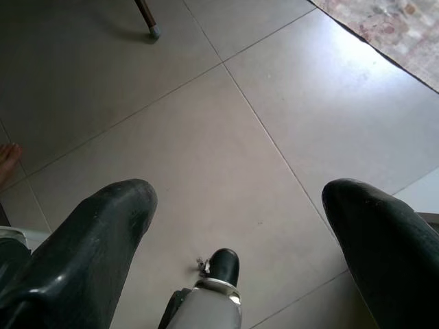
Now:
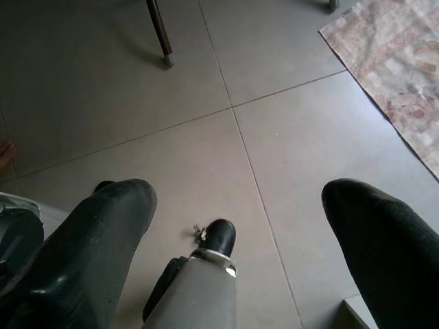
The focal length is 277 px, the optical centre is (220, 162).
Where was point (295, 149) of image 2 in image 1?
[290, 85]
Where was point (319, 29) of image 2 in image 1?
out of view
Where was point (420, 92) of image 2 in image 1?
[385, 11]
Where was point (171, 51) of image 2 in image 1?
[154, 23]
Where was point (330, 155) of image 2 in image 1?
[322, 83]
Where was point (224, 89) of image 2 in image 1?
[211, 48]
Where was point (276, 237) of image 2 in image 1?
[292, 167]
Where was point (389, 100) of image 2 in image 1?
[360, 24]
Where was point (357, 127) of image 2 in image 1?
[339, 54]
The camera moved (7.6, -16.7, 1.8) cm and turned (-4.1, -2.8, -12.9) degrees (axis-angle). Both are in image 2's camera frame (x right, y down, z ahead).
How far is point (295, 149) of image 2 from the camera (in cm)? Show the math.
Same point in image 1: (290, 85)
Lens distortion: small
With the camera's turn undone = (290, 85) rotated by (4.1, 2.8, 12.9) degrees = (324, 82)
Parallax in y = 82 - 149 = -67 px
Pixels from centre = 82 - 162 = -80 px
Depth = (focal length × move down - pixels from centre × move ahead) / parallax = (277 × (-16.7) - (-80) × 1.8) / (-67) = (-4625.9 - (-144)) / (-67) = -4481.9 / (-67) = 66.9 cm
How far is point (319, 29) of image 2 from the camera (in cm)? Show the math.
Same point in image 1: out of view, so can't triangulate
Estimated depth ≈ 68.8 cm
